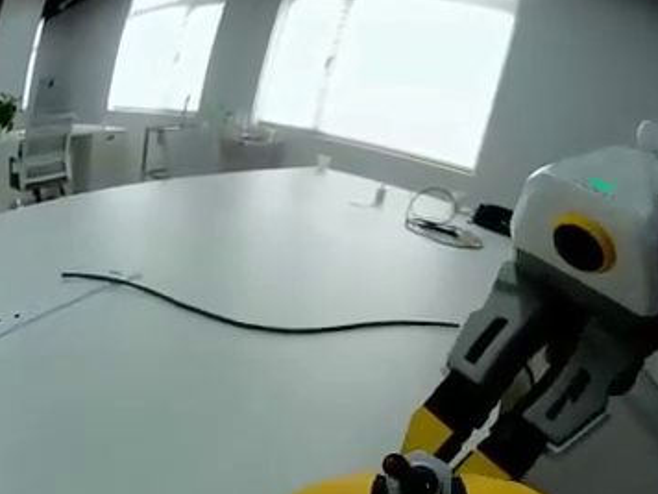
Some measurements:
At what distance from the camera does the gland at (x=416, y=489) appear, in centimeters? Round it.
Estimated at 10 cm.

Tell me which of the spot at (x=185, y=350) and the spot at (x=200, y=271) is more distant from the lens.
the spot at (x=200, y=271)

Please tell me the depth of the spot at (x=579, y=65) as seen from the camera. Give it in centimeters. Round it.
180 cm or so.

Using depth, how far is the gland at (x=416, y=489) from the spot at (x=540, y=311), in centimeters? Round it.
About 11 cm.

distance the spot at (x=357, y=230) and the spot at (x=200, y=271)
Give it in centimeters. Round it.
The distance is about 53 cm.

